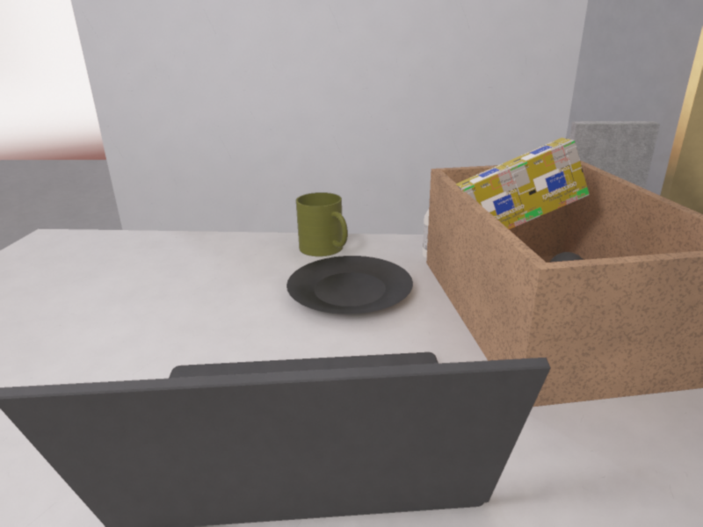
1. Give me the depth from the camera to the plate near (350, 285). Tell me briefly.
It's about 32.2 in away.
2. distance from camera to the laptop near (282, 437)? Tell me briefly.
13.3 in, roughly.
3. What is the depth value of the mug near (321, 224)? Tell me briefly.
35.5 in or so.
